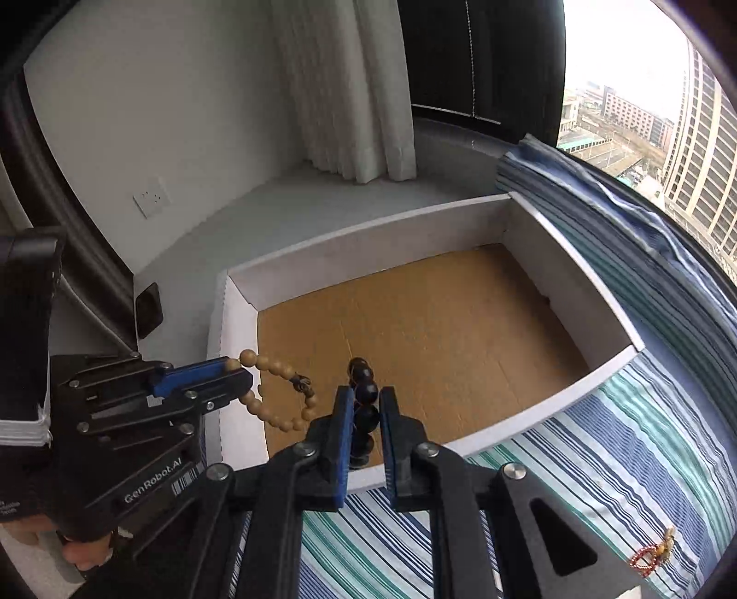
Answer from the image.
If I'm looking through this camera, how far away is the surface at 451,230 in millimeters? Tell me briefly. Approximately 399 millimeters.
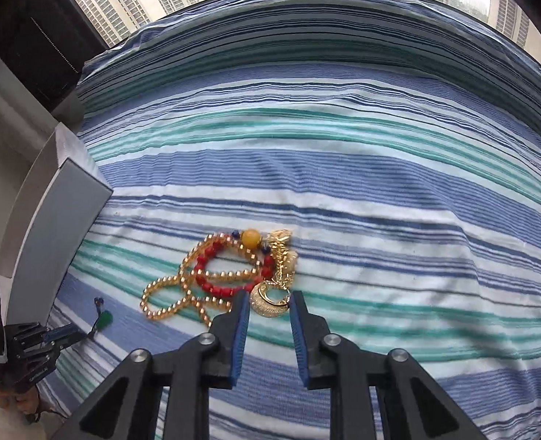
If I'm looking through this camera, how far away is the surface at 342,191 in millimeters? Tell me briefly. Approximately 195 millimeters.
